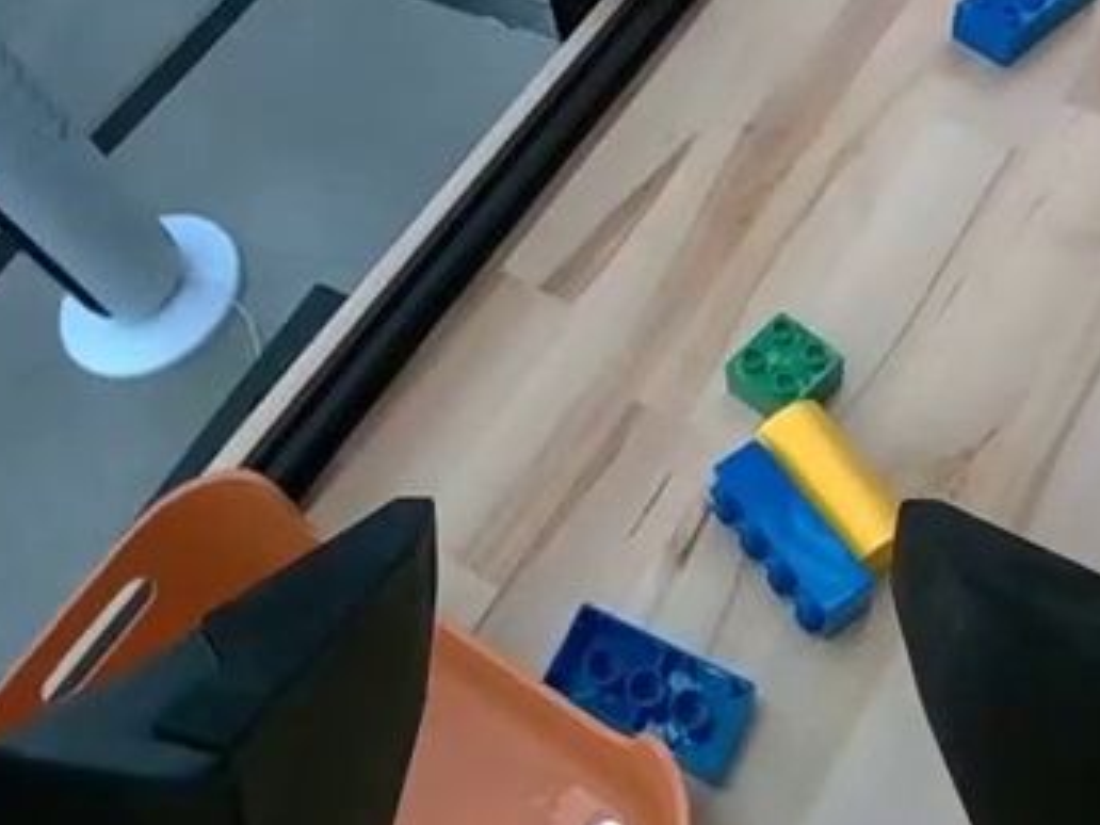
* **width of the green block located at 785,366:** 35 mm
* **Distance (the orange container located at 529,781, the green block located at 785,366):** 174 mm
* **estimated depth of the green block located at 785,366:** 390 mm
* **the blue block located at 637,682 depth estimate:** 343 mm
